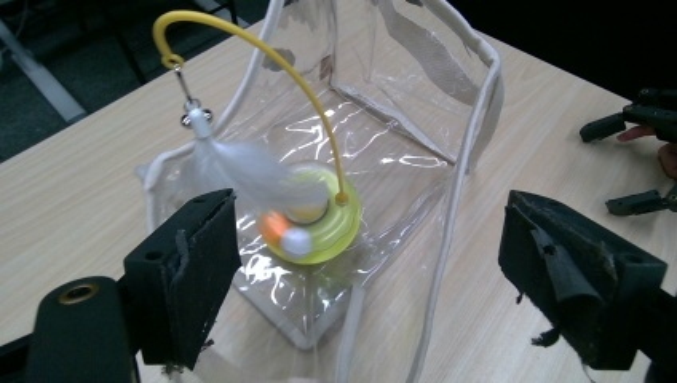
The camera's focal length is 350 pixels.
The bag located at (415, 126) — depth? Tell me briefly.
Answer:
I'd estimate 0.388 m.
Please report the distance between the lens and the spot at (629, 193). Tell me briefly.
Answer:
Roughly 0.364 m from the viewpoint.
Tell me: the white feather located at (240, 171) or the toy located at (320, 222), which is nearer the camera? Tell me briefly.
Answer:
It looks like the white feather is nearer.
